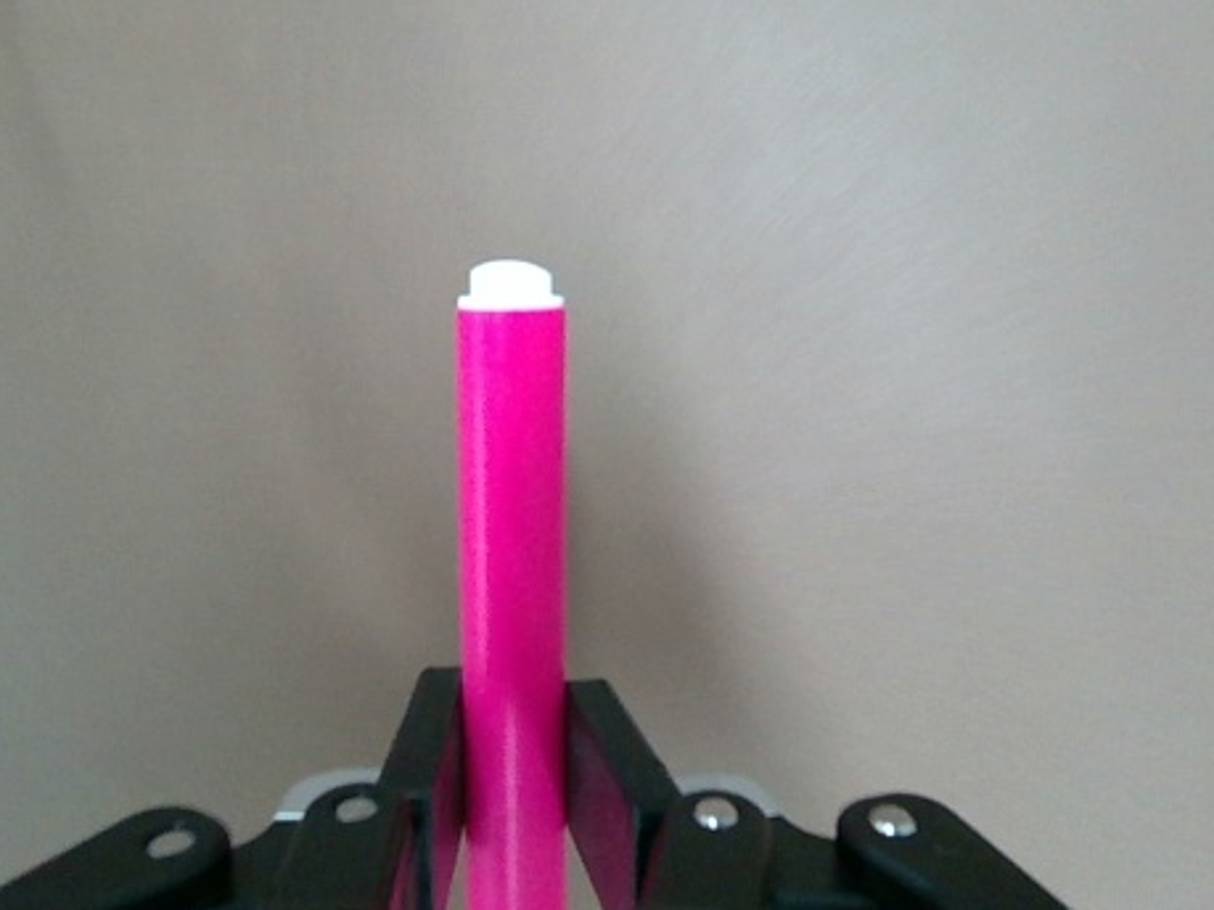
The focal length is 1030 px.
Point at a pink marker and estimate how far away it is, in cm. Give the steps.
Position in the image: (511, 321)
Edges: (461, 613), (562, 613)
Apparent size = 562 − 461 = 101 px
True size ≈ 1.4 cm
Depth = focal length × true size / apparent size = 1030 × 1.4 / 101 = 14.3 cm
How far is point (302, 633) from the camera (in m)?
0.26
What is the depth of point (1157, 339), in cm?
24.1
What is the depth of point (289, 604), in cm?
26.2
